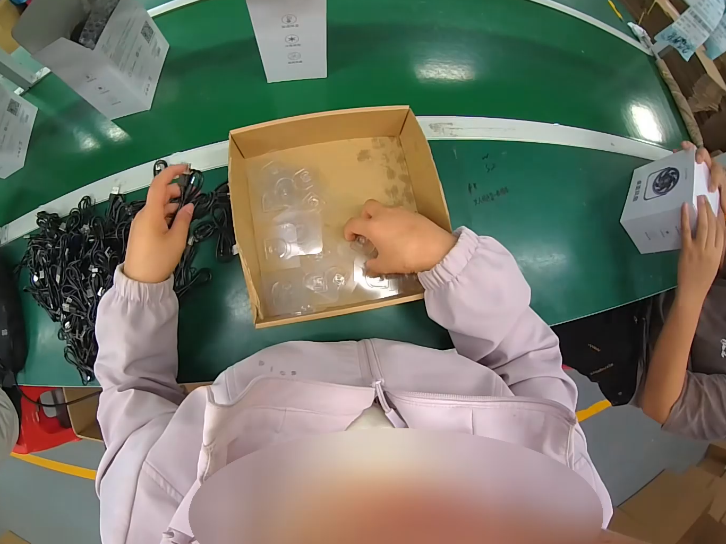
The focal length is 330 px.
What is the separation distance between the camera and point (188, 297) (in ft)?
1.29

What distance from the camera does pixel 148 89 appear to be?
0.40 m

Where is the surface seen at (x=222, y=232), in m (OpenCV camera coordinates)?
(-0.182, -0.053, 0.397)

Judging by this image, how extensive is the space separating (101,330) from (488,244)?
0.43 metres

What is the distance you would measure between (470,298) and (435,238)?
6.8 cm

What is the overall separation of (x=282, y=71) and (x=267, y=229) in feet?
0.81

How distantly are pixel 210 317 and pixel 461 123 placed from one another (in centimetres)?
46.8

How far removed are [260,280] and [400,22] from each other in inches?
20.78

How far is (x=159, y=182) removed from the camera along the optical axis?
0.26m

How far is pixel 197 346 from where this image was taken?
1.314 feet

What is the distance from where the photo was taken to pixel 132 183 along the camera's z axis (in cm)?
39.4

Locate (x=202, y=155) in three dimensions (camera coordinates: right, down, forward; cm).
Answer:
(-22.7, -17.3, 40.8)

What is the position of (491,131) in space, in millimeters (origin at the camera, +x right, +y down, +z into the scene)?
(210, -226, 460)

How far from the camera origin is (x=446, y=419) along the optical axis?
0.19 metres

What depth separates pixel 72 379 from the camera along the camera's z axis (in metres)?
0.35

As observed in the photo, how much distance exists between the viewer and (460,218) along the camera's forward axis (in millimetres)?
440

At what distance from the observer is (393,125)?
435mm

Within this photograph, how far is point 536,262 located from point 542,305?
2.54 inches
